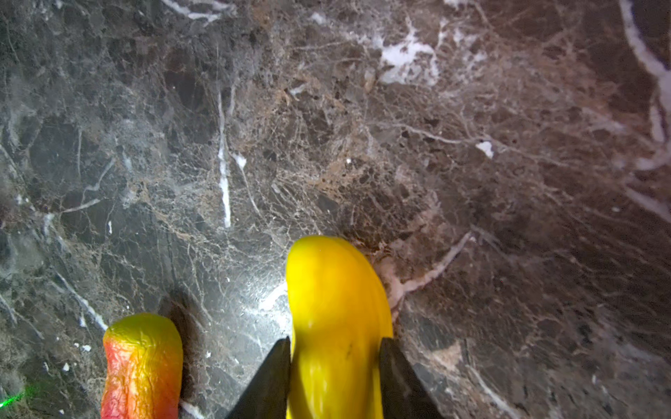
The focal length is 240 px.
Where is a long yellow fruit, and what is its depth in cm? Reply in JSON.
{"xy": [339, 306], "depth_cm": 8.4}
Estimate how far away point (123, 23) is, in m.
0.179
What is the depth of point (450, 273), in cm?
12.2
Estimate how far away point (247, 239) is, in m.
0.152
